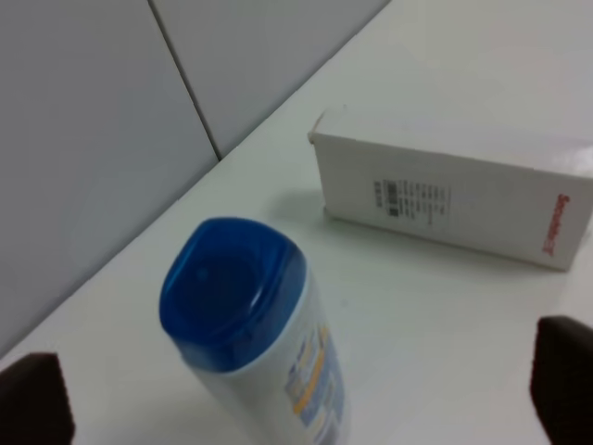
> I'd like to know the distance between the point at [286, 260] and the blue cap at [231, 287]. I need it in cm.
2.0 cm
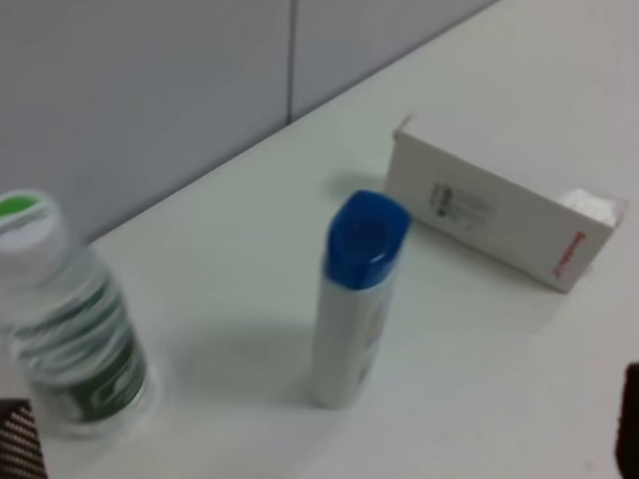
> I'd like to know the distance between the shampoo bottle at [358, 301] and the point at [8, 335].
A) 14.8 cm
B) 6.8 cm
A)
